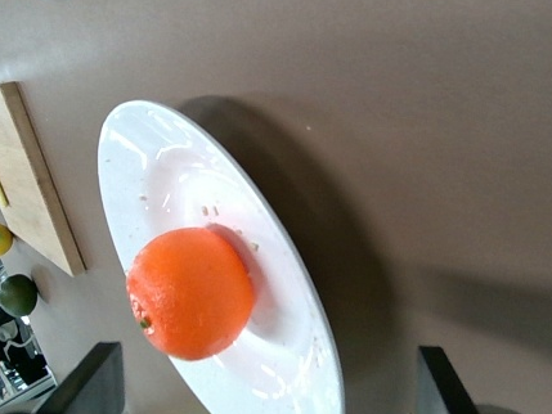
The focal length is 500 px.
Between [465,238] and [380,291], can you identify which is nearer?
[465,238]

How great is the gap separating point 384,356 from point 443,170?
0.348ft

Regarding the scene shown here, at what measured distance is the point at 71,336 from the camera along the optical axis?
88.0 cm

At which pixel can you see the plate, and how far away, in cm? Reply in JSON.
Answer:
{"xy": [176, 179], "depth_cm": 29.9}

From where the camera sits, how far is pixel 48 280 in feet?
2.79

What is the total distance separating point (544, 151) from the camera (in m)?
0.14

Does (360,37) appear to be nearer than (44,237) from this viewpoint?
Yes

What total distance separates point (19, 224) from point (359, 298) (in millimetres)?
668

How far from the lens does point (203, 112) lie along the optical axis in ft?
0.88

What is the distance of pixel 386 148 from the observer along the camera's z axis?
0.18 meters

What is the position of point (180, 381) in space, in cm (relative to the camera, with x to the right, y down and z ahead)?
(-9.0, 16.7, 49.4)

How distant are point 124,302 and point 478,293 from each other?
0.43m

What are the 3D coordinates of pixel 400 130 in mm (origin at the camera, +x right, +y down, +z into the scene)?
(44, -27, 173)

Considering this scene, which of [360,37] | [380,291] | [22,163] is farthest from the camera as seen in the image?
[22,163]

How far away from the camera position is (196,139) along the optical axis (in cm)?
22.5

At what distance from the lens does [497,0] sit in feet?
0.42

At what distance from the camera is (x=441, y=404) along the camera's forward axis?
0.393ft

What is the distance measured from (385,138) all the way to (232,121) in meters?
0.10
